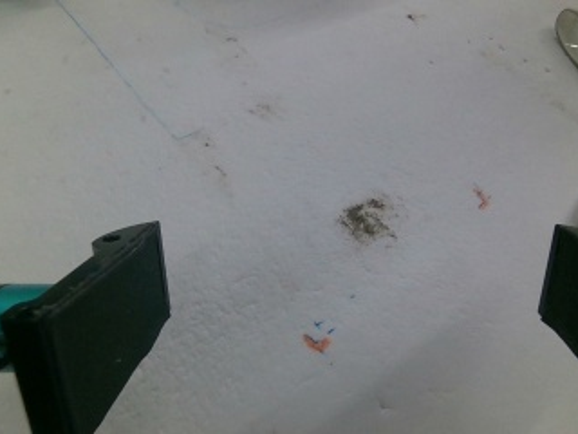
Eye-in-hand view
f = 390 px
Prompt: Depth ordering question: the point at (31,208) in front of the point at (156,413) relative to the camera?
Response: No

Prompt: Tell me if the point at (176,84) is nearer to the camera than 10 inches.
Response: Yes

Prompt: From the camera's point of view, is the point at (67,270) or the point at (425,167) farther away? Answer in a sentence.
Response: The point at (425,167) is farther.

